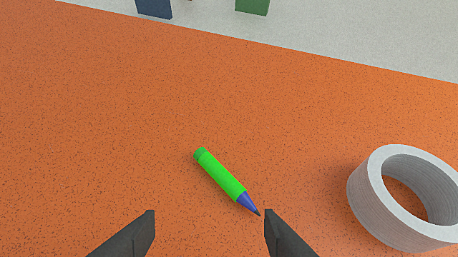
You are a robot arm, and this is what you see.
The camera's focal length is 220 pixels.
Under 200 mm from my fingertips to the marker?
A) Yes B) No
A)
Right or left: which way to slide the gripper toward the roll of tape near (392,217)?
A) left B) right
B)
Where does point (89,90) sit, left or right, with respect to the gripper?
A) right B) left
B)
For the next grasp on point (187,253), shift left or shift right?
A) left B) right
A)
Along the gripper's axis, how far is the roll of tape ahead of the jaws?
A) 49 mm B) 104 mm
A)
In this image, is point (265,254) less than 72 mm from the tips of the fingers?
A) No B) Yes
A)
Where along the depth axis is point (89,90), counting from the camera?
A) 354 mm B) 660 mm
A)
